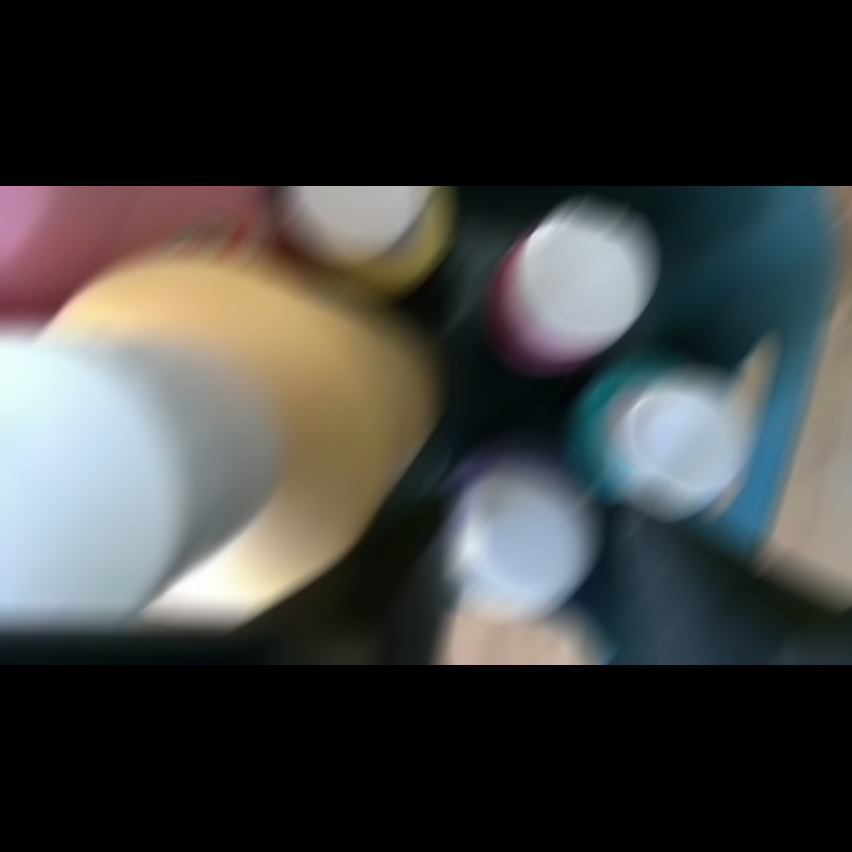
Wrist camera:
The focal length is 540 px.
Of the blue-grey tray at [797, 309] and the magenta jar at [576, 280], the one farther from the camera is the blue-grey tray.
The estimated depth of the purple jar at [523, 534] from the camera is 11 cm.
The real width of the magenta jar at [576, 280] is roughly 3 cm.
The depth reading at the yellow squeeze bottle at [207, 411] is 5 cm.
